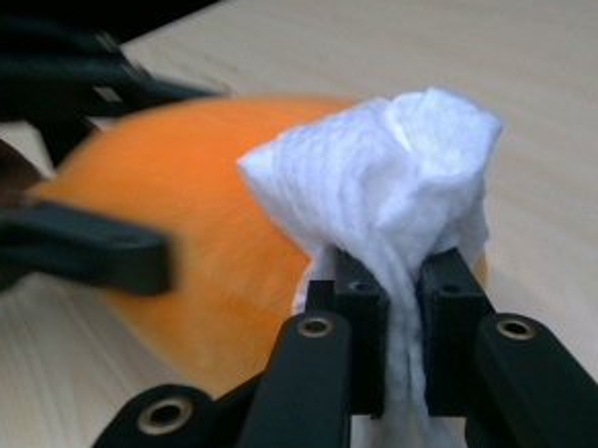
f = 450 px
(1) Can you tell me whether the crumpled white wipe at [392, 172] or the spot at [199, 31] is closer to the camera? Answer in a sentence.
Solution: Looking at the crumpled white wipe at [392, 172] and the spot at [199, 31], what sits nearer the lens is the crumpled white wipe at [392, 172].
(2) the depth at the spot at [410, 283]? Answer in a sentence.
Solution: Relative to the camera, the spot at [410, 283] sits at a depth of 8.4 cm.
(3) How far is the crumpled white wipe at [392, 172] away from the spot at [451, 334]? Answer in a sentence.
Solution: From the crumpled white wipe at [392, 172] to the spot at [451, 334] it is 3.3 cm.
